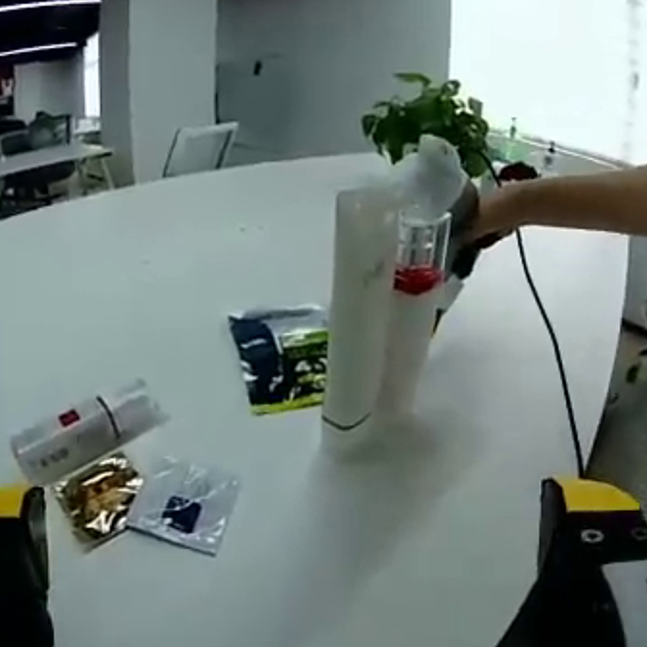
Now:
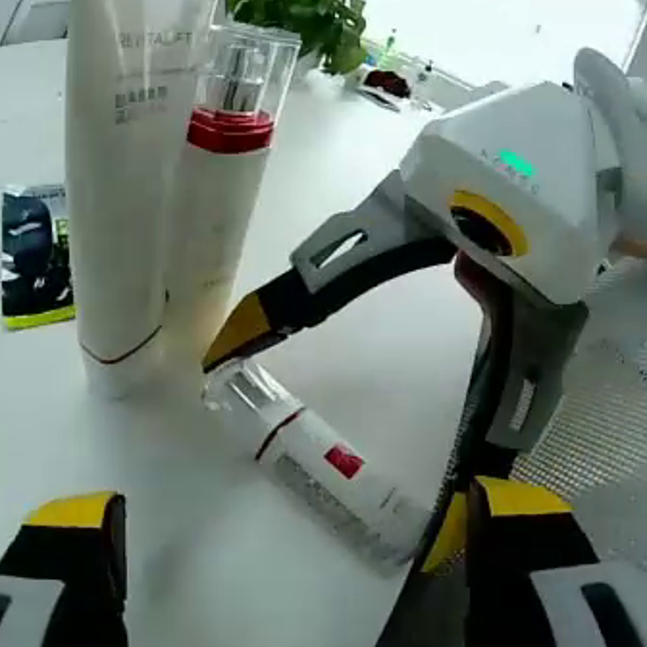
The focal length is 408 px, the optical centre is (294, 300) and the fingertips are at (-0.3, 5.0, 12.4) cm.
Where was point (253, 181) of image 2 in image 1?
[433, 308]
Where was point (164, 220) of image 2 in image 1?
[382, 341]
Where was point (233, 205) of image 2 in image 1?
[422, 326]
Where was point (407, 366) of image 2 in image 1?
[540, 419]
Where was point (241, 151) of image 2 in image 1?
[424, 291]
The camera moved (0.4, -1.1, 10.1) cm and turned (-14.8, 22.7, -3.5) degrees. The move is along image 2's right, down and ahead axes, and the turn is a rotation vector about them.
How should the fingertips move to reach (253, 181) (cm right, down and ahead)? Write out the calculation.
In image 1: (433, 308)
Lens distortion: too large to triangulate
Depth ~ 16.6 cm
Right of the camera ~ -1.7 cm
Down from the camera ~ -5.0 cm
From the fingertips = (right, down, depth) - fingertips = (-1.7, -5.0, 16.6) - (-0.3, 5.0, 12.4) = (-1.4, -10.0, 4.2) cm
Between the fingers? no
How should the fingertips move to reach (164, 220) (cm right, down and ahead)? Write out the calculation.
In image 1: (382, 341)
Lens distortion: too large to triangulate
Depth ~ 14.5 cm
Right of the camera ~ -4.8 cm
Down from the camera ~ -3.0 cm
From the fingertips = (right, down, depth) - fingertips = (-4.8, -3.0, 14.5) - (-0.3, 5.0, 12.4) = (-4.5, -8.0, 2.1) cm
Between the fingers? no
